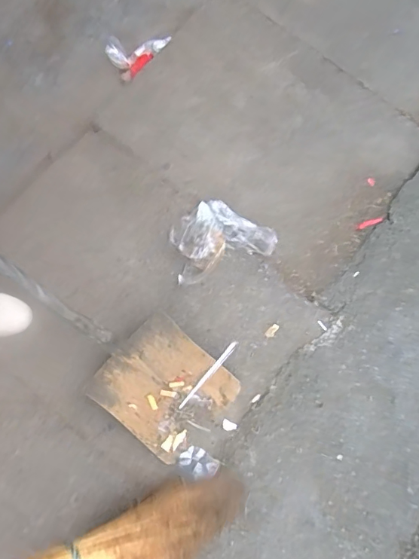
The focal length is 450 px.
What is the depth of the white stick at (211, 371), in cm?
88.7
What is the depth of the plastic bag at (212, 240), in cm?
96.0
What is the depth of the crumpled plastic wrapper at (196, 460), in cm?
87.5
